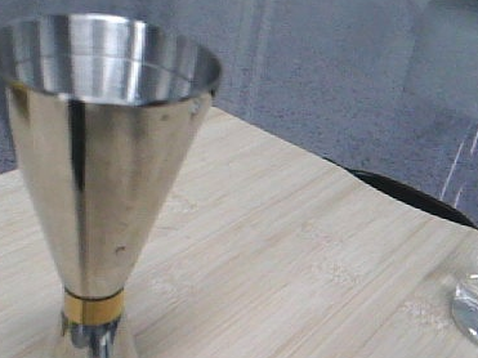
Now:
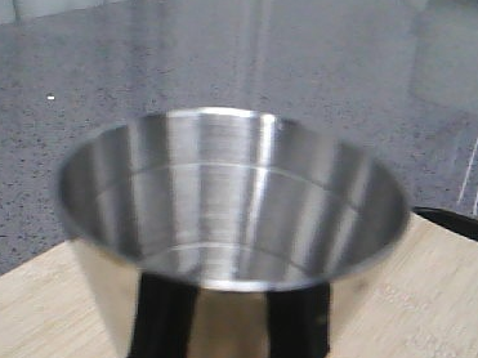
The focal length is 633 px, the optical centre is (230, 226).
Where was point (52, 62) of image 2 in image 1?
hidden
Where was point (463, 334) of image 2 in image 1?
[362, 266]
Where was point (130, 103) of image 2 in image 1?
hidden
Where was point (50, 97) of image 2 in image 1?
hidden
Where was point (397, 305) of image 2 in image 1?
[312, 240]
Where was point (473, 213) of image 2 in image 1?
[410, 183]
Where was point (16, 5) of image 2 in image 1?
out of view
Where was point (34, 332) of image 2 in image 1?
out of view
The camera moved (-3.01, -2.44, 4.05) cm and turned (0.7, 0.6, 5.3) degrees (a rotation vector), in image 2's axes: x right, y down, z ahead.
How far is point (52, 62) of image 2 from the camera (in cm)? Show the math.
In image 1: hidden, so can't triangulate
Estimated depth ≈ 51.1 cm
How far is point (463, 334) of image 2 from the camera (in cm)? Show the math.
In image 1: (362, 266)
Lens distortion: small
Corrected for the turn = (362, 266) rotated by (-0.7, -0.6, -5.3) degrees = (359, 262)
Parallax in x = 359 - 463 = -104 px
Pixels from centre = 359 - 230 = 129 px
Depth = (focal length × move right - pixels from centre × move ahead) / parallax = (633 × (-3.01) - 129 × 4.05) / (-104) = (-1905.33 - 522.45) / (-104) = -2427.78 / (-104) = 23.3 cm
